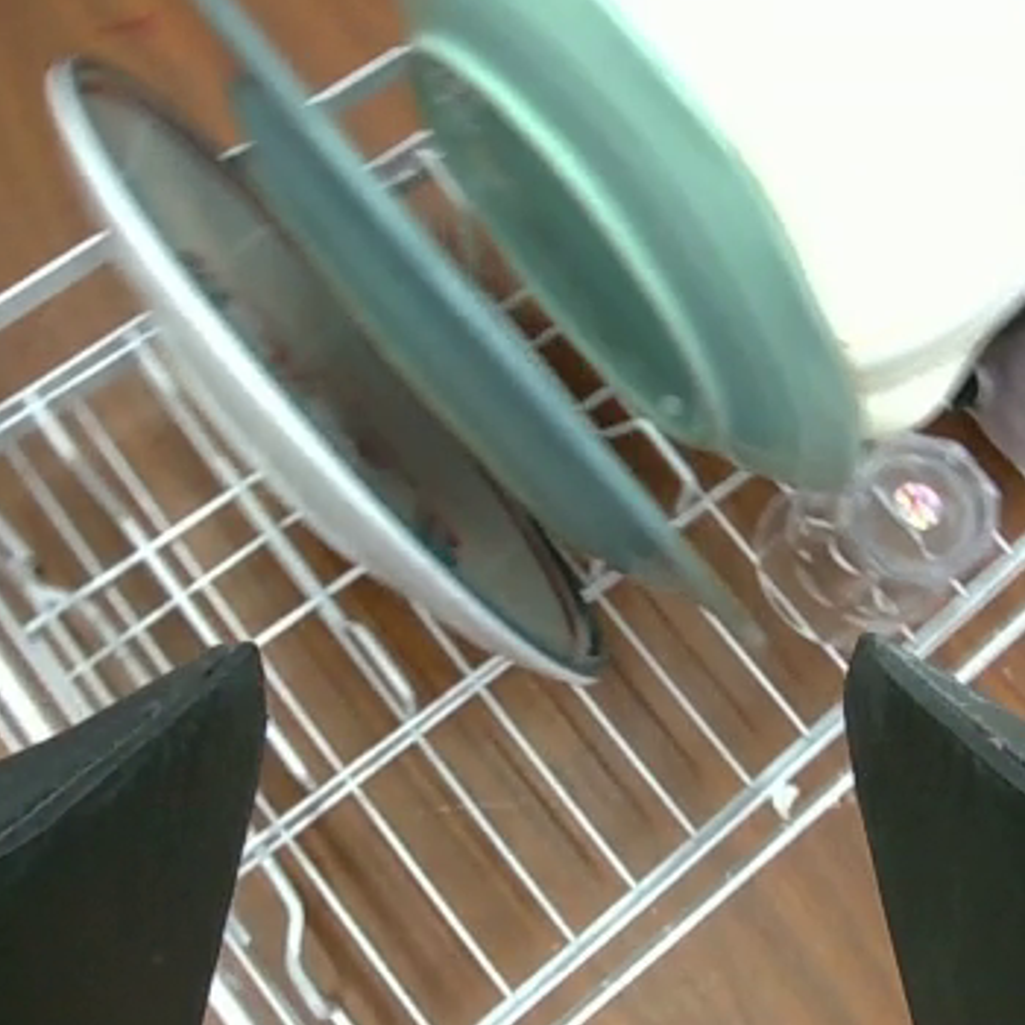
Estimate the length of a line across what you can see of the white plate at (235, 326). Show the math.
Actual size ≈ 15.8 cm
Edge pixels: (48, 81), (542, 672)
Apparent size = √((542 − 48)² + (672 − 81)²) = 770 px
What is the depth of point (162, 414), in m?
0.437
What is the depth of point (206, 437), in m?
0.436
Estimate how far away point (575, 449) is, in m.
0.203
